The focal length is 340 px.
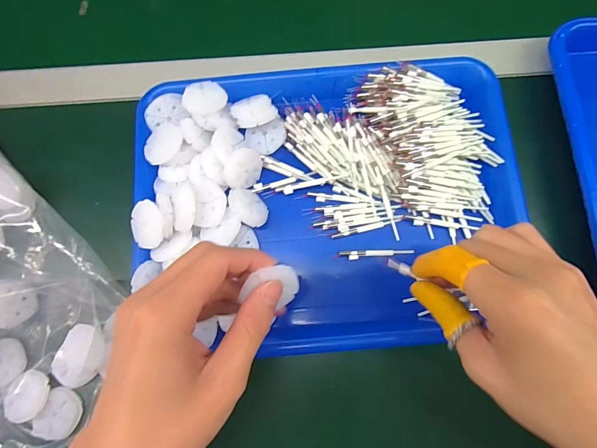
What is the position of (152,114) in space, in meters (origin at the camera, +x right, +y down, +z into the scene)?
(-0.131, -0.099, 0.315)

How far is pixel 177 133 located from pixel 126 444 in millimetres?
233

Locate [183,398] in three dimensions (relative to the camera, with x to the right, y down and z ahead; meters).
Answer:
(-0.057, 0.087, 0.174)

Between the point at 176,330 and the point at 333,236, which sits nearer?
the point at 176,330

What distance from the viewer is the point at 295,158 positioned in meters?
0.323

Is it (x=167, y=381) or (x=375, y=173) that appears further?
(x=375, y=173)

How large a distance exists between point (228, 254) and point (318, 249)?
123mm

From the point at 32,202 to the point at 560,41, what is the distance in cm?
50.9

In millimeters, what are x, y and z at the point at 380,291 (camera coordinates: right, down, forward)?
(70, 57, 289)

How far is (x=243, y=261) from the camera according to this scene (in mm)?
206

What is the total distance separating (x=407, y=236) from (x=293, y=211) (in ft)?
0.347

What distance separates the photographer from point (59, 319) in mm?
307

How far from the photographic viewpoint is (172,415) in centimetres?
17.2

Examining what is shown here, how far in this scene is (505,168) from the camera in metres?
0.295

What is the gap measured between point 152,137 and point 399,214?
233mm

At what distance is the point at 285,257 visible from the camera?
0.309 m

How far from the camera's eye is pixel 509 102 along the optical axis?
0.353 m

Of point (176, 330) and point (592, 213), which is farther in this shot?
point (592, 213)

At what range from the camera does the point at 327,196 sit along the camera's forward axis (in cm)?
31.4

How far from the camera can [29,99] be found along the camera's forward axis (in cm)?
40.0

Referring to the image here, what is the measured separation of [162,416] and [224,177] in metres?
0.186
